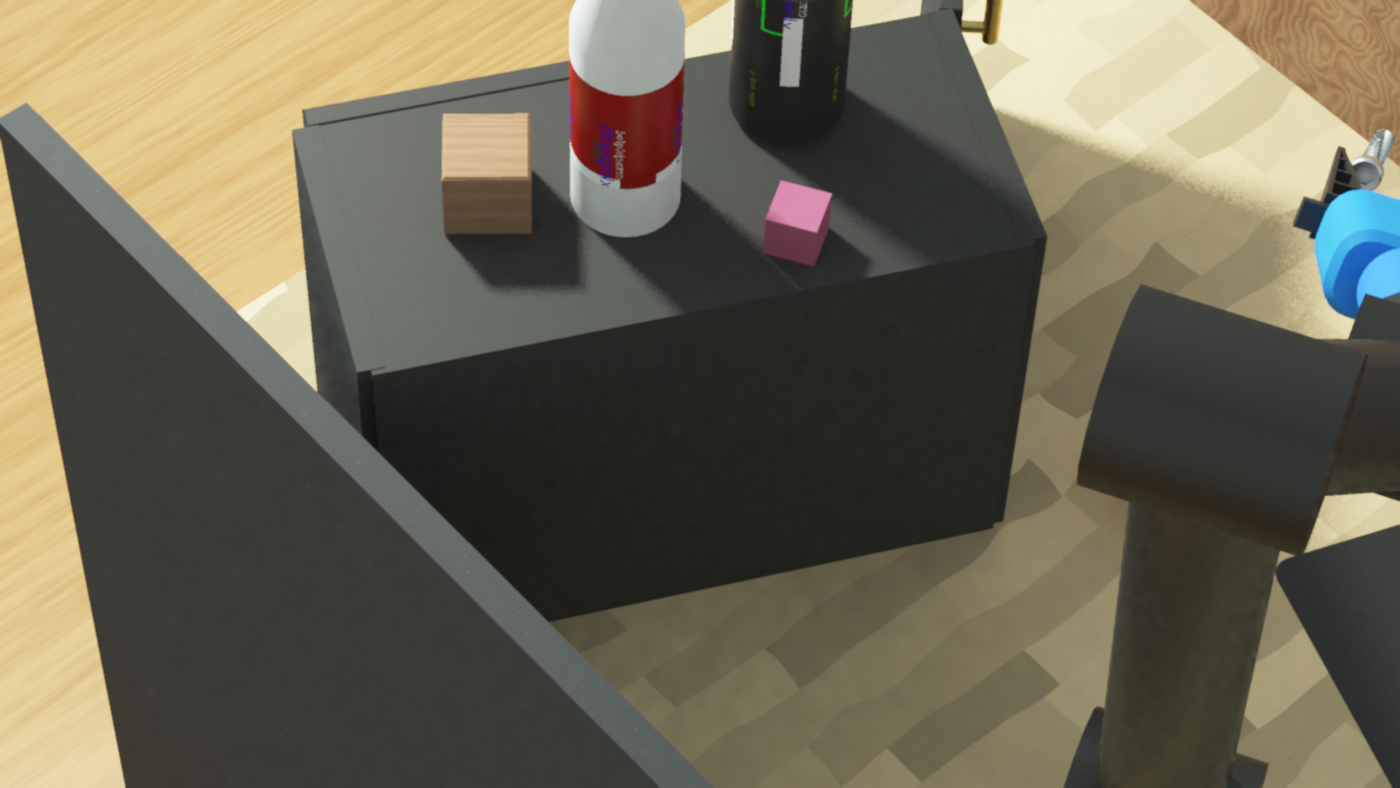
### Estimate the camera's range to the point at <972, 411>. Answer in a sentence.
It's 2.13 m away.

### Need the farther of the bolt @ <1373, 160> and the point at <1232, 167> from the camera. Tell me briefly.
Farther: the point at <1232, 167>

### what is distance of the cube @ <486, 173> to the camera
Tell me briefly.
Around 1.98 m.

### Quick one: depth of the block @ <797, 223>? Answer in a sentence.
Its depth is about 1.98 m.

### Depth to the point at <935, 536>, please. Tell me briefly.
Looks like 2.22 m.

